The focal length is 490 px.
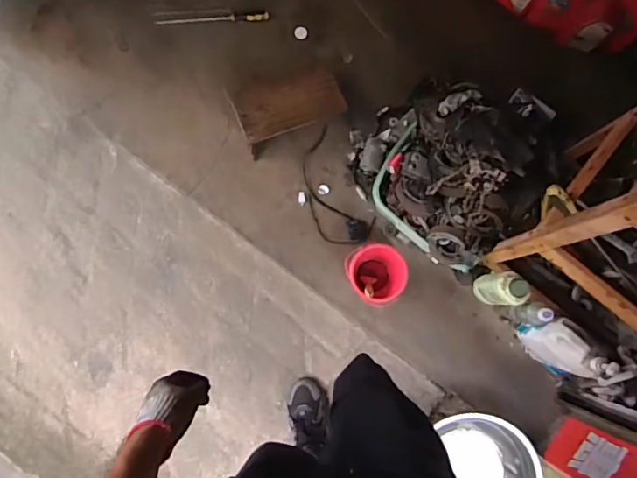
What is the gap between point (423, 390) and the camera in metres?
1.44

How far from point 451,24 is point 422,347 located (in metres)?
1.03

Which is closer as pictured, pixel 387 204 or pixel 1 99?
pixel 387 204

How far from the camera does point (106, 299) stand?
4.895 ft

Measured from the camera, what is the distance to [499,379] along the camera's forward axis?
1456 mm

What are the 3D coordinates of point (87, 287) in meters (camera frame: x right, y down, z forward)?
(-0.710, 0.150, 1.506)

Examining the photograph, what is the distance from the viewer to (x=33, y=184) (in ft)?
4.97

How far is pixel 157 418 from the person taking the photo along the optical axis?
0.61 meters

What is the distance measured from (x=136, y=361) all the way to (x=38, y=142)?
0.75 meters

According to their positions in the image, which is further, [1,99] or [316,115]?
[1,99]

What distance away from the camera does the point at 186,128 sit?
4.990 ft

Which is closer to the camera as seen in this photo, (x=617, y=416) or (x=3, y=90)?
(x=617, y=416)

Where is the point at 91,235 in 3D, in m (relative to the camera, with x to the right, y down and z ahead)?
(-0.698, -0.012, 1.503)

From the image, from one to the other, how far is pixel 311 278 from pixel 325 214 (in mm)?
199

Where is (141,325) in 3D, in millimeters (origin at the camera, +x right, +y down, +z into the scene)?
(-541, 263, 1494)

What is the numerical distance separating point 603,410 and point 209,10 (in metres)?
1.62

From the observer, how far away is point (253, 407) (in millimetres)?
1480

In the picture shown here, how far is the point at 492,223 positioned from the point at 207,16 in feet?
3.56

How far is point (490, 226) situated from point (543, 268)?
264 millimetres

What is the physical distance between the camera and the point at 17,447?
161.1 centimetres

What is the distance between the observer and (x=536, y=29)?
5.241 feet
